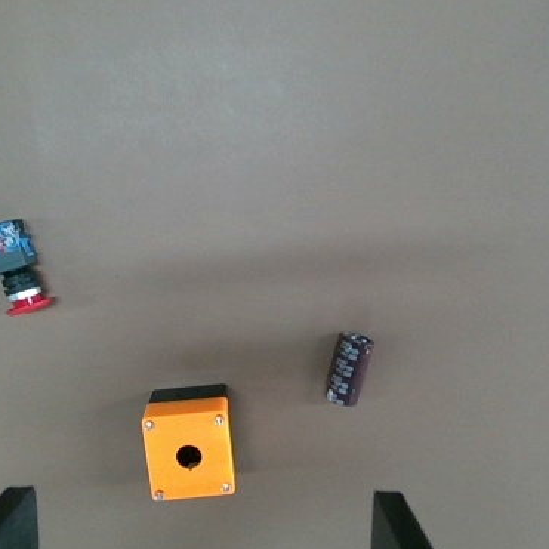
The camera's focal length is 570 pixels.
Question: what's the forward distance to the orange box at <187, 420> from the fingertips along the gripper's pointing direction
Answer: About 0.308 m

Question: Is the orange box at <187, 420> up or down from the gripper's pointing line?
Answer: Down

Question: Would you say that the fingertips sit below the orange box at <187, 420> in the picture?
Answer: Yes

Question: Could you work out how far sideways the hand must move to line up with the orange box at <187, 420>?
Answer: Left by 0.037 m

